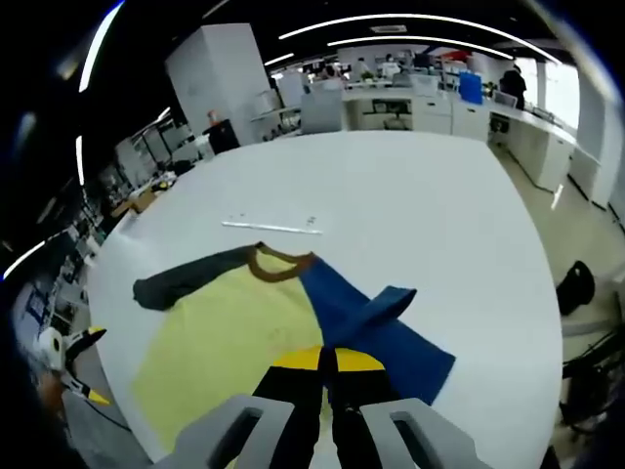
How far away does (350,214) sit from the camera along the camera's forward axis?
402 mm

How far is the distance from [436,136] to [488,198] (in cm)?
41.8

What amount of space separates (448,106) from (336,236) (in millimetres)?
2003

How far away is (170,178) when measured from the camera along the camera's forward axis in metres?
0.966

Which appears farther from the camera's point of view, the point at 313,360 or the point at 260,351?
the point at 260,351

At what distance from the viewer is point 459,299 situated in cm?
23.7

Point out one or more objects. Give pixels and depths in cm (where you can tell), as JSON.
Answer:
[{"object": "blue sleeve", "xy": [376, 313]}, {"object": "table", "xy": [410, 195], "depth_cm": 40.2}]

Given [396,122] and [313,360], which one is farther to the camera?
[396,122]

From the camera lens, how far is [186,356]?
25.9 centimetres

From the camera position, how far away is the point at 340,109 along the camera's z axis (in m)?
1.370

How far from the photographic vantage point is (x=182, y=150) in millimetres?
1416

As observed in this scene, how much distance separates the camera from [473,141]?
556 millimetres

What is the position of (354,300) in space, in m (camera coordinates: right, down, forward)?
(0.041, 0.066, 0.274)

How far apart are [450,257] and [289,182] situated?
0.451 m

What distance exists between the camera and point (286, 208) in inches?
18.31

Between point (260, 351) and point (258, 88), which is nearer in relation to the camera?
point (260, 351)

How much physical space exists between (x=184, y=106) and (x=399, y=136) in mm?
3263

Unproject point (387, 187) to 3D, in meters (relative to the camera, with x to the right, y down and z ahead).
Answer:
(0.145, -0.147, 0.441)
